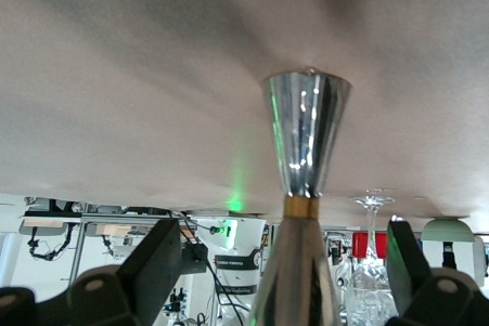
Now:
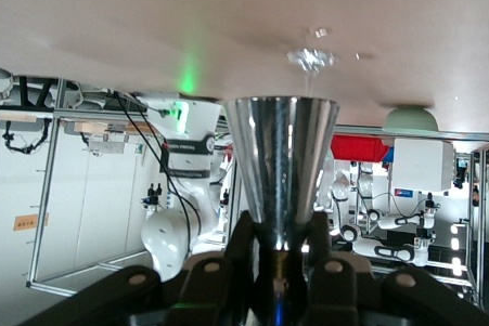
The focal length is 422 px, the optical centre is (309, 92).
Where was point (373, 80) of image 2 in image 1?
[418, 207]
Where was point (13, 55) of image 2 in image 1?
[105, 197]
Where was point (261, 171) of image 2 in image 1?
moved
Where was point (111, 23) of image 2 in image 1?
[217, 187]
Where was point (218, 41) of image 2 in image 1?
hidden
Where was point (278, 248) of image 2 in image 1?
moved
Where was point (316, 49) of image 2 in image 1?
[378, 196]
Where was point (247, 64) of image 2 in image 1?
hidden
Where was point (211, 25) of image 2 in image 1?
hidden
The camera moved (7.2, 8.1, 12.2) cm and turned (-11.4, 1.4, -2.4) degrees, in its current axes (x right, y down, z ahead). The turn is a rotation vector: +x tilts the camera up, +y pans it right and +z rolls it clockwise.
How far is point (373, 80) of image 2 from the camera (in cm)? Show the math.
In image 1: (418, 207)
Lens distortion: small
With the camera's turn undone = (418, 207) rotated by (11.4, -1.4, 2.4) degrees = (401, 124)
Parallax in y = 124 - 80 = 44 px
Pixels from centre = 124 - 92 = 32 px
Depth = (focal length * move down - pixels from centre * move ahead) / parallax = (422 * 8.1 - 32 * 12.2) / 44 = (3418.2 - 390.4) / 44 = 3027.8 / 44 = 68.8 cm
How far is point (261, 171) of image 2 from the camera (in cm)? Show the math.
In image 1: it moved, so can't triangulate
Depth ~ 13.4 cm
